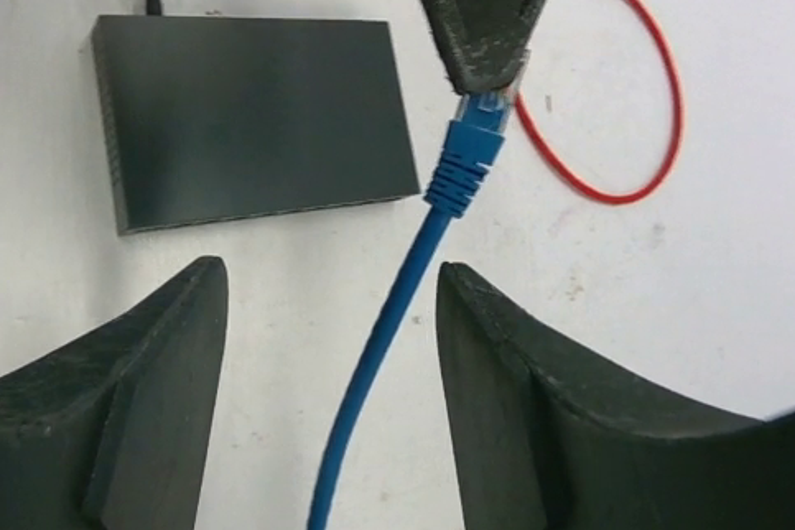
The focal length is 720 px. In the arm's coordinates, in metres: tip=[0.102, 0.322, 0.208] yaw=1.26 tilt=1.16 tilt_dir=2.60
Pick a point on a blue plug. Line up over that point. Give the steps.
Blue plug: pixel (469, 147)
Spot straight below the gripper: (127, 320)
Error right in the image ≈ 0.034 m
Error up in the image ≈ 0.031 m
Image right, in the arm's axes = (cos(yaw), sin(yaw)) = (cos(1.26), sin(1.26)) = (0.306, 0.952)
Image up, in the arm's axes = (-sin(yaw), cos(yaw)) = (-0.952, 0.306)
Move = error right × image right + error up × image up = 0.034 × (0.306, 0.952) + 0.031 × (-0.952, 0.306) = (-0.019, 0.042) m
New position = tip + move = (0.102, 0.322) + (-0.019, 0.042) = (0.083, 0.364) m
Length of the move = √((-0.019)² + 0.042²) = 0.046 m
Lined up before moving (within 0.02 m)? 0.046 ≥ 0.02, so no
